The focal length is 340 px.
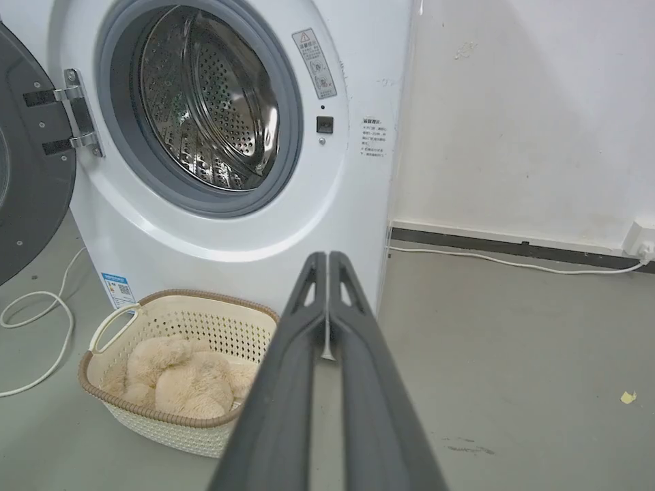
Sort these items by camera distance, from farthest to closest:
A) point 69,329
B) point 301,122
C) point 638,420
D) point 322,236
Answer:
point 69,329 > point 638,420 > point 322,236 > point 301,122

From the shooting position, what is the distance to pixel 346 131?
441mm

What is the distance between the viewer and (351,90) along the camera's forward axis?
1.304 ft

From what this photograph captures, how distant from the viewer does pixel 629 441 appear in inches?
22.29

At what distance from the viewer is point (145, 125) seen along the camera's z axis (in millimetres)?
586

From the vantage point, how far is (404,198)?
103.1cm

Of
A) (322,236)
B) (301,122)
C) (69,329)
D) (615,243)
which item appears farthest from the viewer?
(615,243)

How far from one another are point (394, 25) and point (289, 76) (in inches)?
5.49

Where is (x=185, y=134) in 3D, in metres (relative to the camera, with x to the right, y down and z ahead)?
(-0.253, -0.199, 0.588)

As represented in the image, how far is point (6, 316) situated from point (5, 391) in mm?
271

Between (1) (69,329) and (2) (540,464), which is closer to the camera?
(2) (540,464)

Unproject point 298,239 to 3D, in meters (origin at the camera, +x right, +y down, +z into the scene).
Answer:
(-0.046, -0.011, 0.535)

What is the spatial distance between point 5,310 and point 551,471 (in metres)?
1.24

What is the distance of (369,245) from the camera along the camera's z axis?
0.50 metres

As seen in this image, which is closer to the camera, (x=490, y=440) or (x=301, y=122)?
(x=301, y=122)

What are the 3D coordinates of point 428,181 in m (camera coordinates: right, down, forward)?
(0.295, -0.189, 0.993)

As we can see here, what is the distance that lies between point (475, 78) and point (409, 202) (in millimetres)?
371

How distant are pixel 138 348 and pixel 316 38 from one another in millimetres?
576

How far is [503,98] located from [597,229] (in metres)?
0.47

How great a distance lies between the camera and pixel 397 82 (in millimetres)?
381

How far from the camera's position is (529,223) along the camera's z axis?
3.219 ft

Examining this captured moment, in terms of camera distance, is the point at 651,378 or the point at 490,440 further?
the point at 651,378

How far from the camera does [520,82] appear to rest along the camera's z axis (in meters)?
0.81
